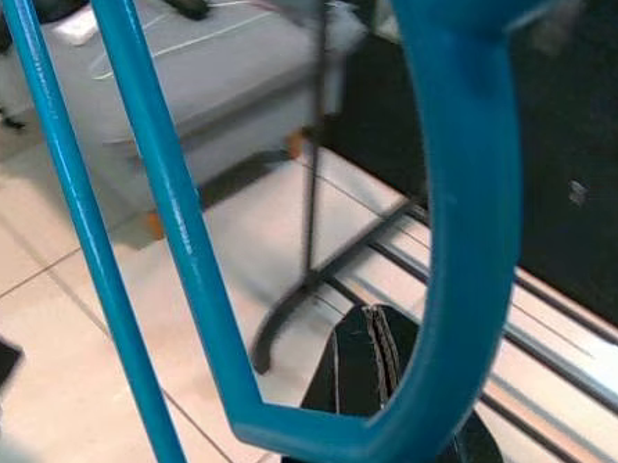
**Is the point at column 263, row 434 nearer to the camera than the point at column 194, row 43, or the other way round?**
The point at column 263, row 434

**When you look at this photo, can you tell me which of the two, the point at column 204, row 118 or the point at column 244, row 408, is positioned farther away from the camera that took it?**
The point at column 204, row 118

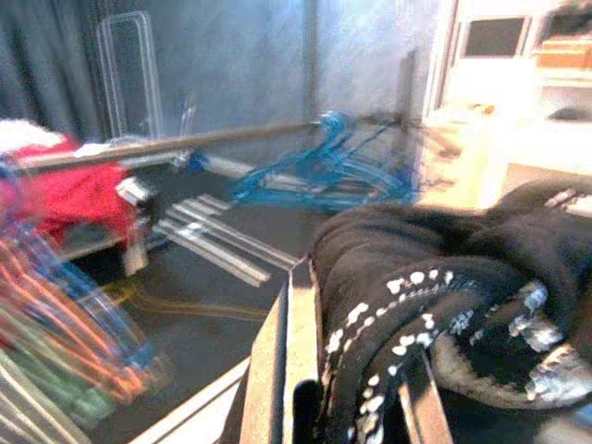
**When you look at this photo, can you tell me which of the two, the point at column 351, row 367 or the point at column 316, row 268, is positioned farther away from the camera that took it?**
The point at column 316, row 268

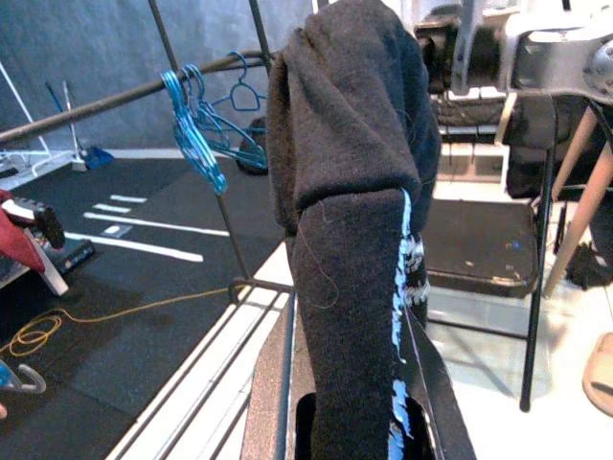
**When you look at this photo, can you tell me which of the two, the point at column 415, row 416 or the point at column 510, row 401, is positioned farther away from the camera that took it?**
The point at column 510, row 401

